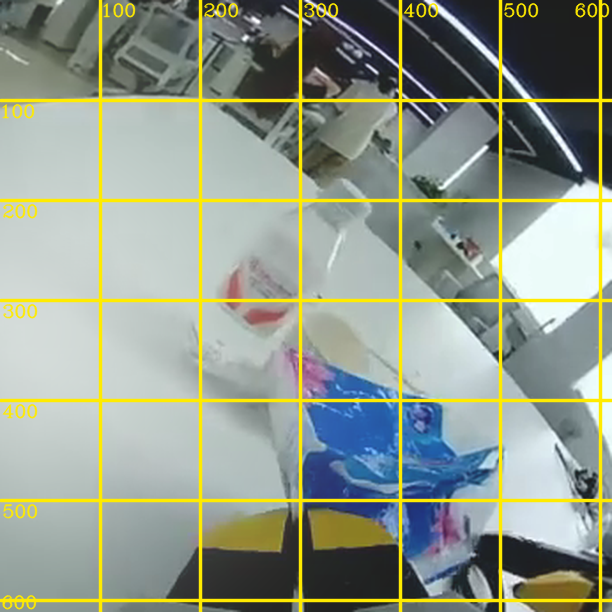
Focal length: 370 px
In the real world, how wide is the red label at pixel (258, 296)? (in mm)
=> 47 millimetres
